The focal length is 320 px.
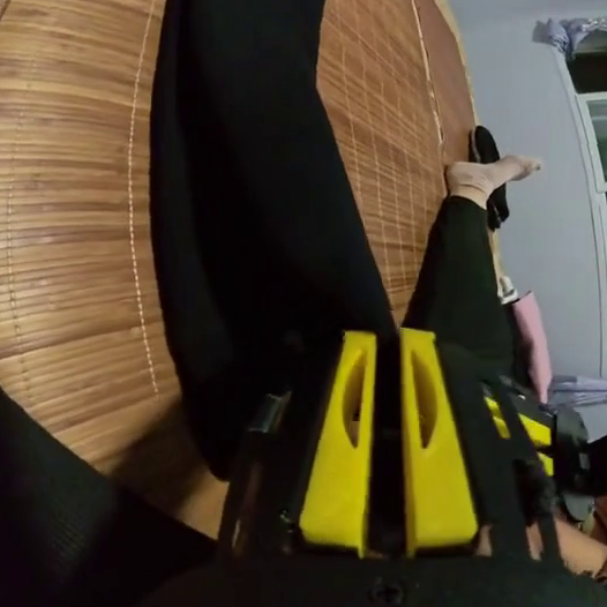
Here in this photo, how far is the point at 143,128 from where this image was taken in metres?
0.198

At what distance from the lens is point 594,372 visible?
1.676 metres

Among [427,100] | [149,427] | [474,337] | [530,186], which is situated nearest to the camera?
[149,427]

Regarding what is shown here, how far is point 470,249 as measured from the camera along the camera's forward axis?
56.3cm

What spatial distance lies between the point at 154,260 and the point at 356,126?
0.344 metres

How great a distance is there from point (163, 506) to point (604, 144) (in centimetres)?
280.1

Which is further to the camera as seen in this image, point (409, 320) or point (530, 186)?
point (530, 186)

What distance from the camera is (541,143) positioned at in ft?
5.423

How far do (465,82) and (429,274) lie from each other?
1239 millimetres

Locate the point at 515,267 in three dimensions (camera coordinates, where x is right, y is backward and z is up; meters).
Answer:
(1.442, -1.927, 0.290)

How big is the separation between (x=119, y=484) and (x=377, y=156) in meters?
0.495

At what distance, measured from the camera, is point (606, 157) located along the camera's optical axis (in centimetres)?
148.6

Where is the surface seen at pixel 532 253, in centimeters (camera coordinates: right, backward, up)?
(153.8, -184.8, 39.1)

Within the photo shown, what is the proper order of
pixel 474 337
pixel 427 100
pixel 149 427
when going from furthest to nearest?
1. pixel 427 100
2. pixel 474 337
3. pixel 149 427

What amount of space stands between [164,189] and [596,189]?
2.501 meters

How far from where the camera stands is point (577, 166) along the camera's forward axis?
5.115 ft

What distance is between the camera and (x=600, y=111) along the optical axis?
4.699 ft

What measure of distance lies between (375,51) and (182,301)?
21.66 inches

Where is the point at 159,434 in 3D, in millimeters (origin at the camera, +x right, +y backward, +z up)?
(-96, -193, -79)

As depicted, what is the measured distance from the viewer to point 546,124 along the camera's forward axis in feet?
5.249

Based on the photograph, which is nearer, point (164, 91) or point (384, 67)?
point (164, 91)

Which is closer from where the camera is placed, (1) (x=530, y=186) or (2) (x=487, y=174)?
(2) (x=487, y=174)

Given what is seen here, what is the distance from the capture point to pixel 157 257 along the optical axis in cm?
20.7
